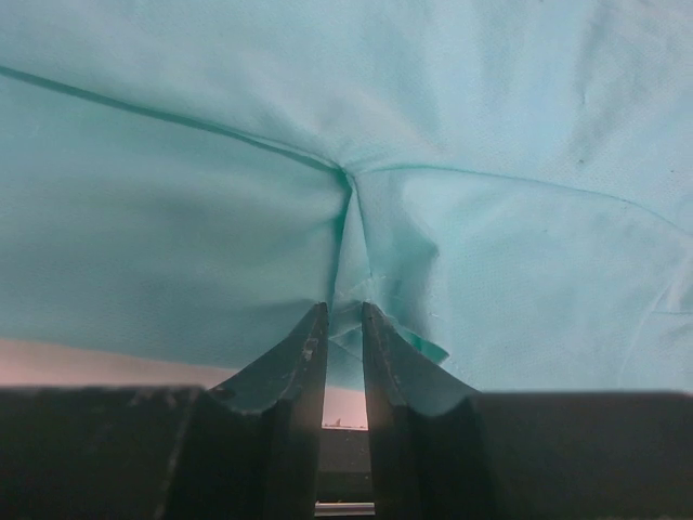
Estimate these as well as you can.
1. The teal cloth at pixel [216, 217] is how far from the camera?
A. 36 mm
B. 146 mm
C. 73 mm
B. 146 mm
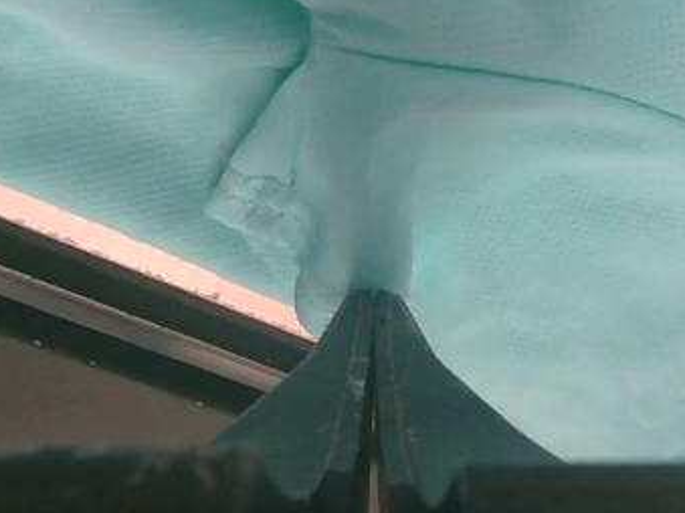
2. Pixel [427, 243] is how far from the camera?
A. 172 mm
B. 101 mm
A. 172 mm
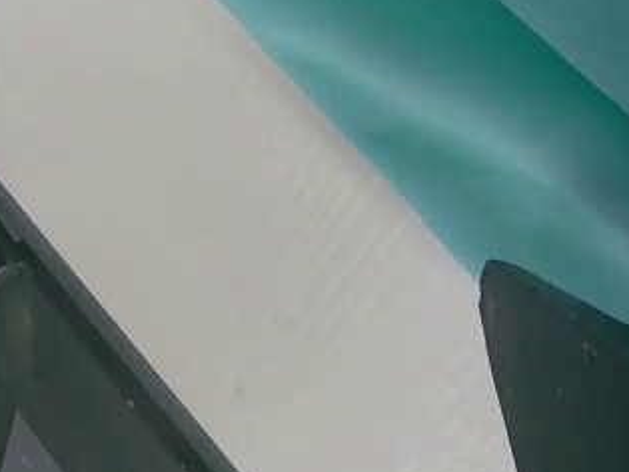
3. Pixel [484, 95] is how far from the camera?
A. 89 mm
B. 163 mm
B. 163 mm
